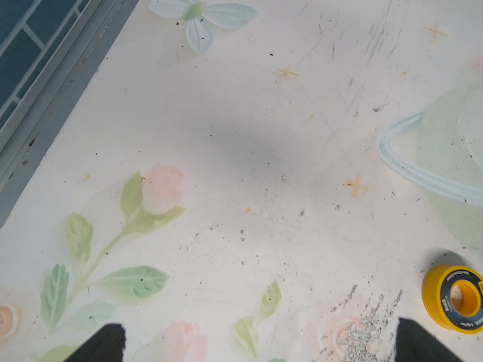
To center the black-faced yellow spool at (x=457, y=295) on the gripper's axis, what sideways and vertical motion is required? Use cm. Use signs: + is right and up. (18.8, -13.3)
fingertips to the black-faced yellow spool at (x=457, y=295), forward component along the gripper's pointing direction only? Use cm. 12.2
